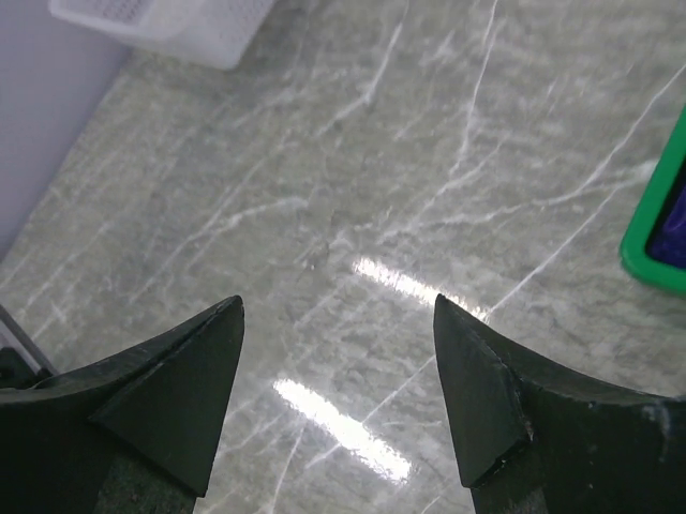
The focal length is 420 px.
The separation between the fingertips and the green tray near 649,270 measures 19.6 cm.
